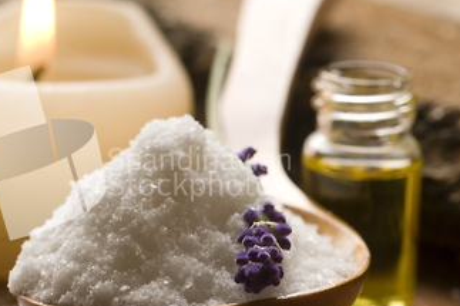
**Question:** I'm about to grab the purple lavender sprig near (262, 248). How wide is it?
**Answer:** 0.9 cm

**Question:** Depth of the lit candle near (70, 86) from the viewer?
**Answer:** 23.6 cm

